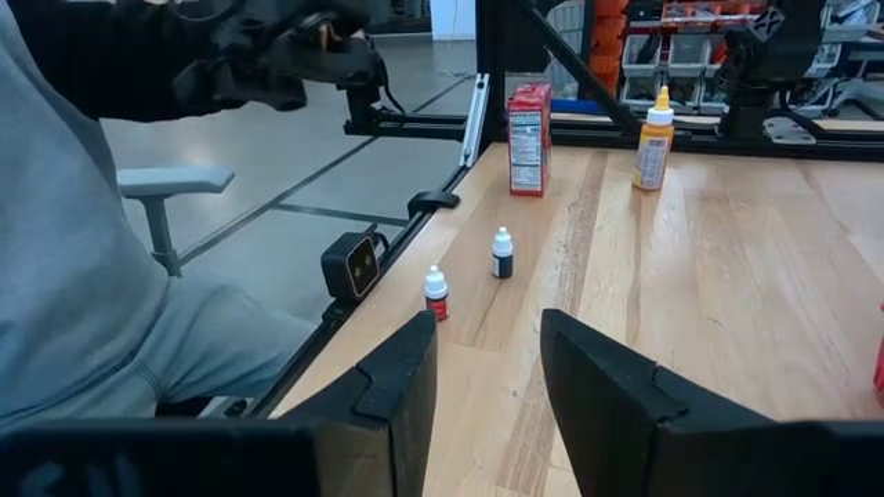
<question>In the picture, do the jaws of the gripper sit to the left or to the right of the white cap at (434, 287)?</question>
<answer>right</answer>
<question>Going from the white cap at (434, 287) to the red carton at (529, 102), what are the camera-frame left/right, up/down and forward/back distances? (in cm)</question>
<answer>10 centimeters right; 20 centimeters up; 14 centimeters forward</answer>
